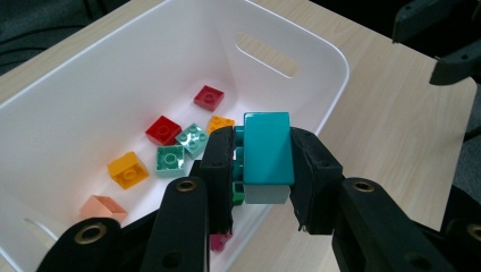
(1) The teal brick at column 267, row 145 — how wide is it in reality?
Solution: 1.7 cm
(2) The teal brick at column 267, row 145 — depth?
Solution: 9.0 cm
